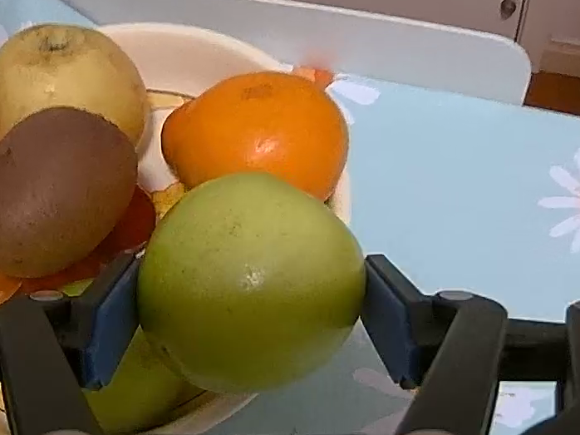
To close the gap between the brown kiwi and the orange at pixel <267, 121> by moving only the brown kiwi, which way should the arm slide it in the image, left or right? right
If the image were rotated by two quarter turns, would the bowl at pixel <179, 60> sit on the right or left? right
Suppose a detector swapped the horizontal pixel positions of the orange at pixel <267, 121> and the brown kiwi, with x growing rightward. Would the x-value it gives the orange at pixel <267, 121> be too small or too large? too small
